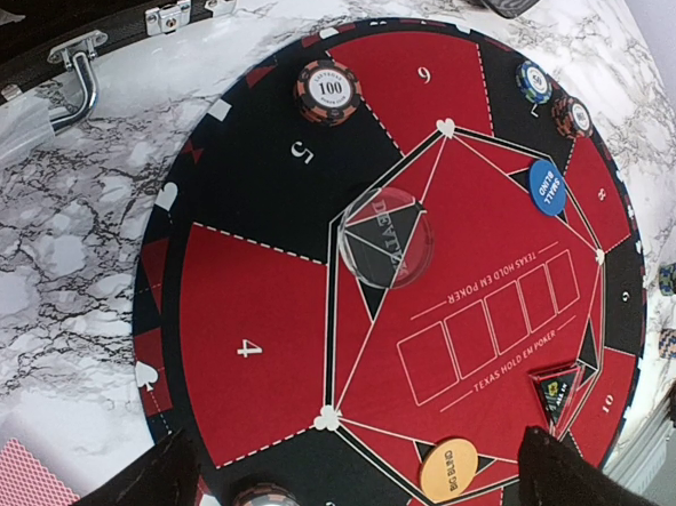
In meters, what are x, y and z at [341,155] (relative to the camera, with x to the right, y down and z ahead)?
(0.002, -0.058, 0.228)

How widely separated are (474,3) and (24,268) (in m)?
0.401

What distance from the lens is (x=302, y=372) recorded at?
208 mm

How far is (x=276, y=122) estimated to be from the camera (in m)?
0.216

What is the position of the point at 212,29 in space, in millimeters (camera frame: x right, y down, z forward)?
(-81, -142, 209)

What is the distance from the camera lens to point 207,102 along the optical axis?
205 millimetres

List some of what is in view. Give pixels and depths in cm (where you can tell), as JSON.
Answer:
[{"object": "orange disc", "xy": [448, 470], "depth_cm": 23.1}, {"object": "clear disc", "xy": [386, 234]}, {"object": "blue disc", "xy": [547, 186], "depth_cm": 28.5}]

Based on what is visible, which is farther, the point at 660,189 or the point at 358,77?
the point at 660,189

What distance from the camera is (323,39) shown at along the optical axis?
232mm

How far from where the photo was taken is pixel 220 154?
20.4 cm

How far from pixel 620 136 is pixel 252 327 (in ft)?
1.469

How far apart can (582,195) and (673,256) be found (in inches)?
9.76

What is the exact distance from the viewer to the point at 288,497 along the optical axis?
185 millimetres

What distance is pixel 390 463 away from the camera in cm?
22.0

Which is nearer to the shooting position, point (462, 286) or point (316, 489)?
point (316, 489)

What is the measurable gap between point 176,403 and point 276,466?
0.220 feet

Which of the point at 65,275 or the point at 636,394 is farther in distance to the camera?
the point at 636,394

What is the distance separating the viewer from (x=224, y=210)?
0.202m
